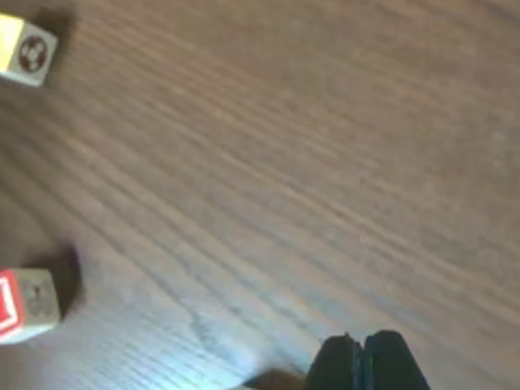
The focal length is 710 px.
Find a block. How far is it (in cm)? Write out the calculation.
Pixel: (9, 48)
Endpoints: (1, 73), (21, 21)
Apparent size = √((21 - 1)² + (73 - 21)²) = 56 px
Real size ≈ 3.0 cm
Depth = focal length · real size / apparent size = 710 · 3.0 / 56 = 38.0 cm
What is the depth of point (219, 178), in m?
0.361
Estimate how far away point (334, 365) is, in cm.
8.2
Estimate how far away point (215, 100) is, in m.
0.372
